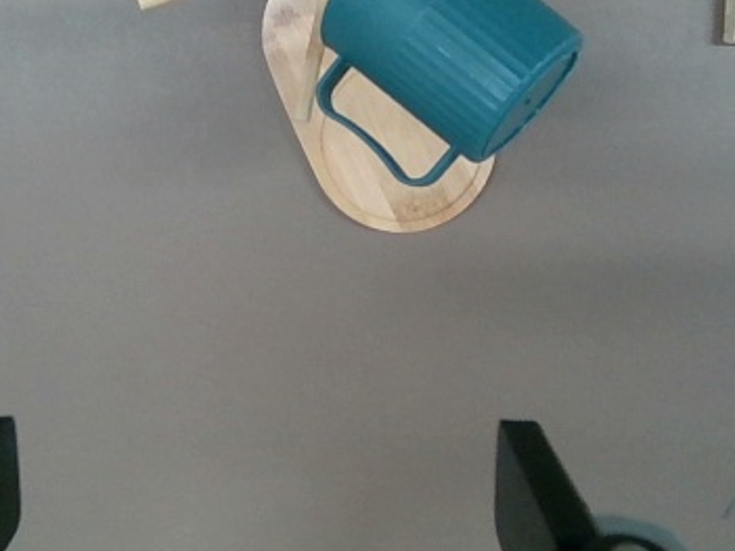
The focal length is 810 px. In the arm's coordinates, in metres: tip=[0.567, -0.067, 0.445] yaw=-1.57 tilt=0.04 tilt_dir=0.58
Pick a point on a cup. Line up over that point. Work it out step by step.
Cup: at (472, 53)
Spot straight below the gripper: (309, 211)
Error right in the picture ≈ 0.075 m
Error up in the picture ≈ 0.096 m
Picture right, in the arm's axes = (cos(yaw), sin(yaw)) = (cos(-1.57), sin(-1.57)) = (0.001, -1.000)
Picture up, in the arm's axes = (-sin(yaw), cos(yaw)) = (1.000, 0.001)
Move = error right × picture right + error up × picture up = 0.075 × (0.001, -1.000) + 0.096 × (1.000, 0.001) = (0.096, -0.075) m
Goal = tip + move = (0.567, -0.067) + (0.096, -0.075) = (0.663, -0.142) m
Length of the move = √(0.096² + (-0.075)²) = 0.122 m
Lined up to begin with (within 0.02 m)? 0.122 ≥ 0.02, so no
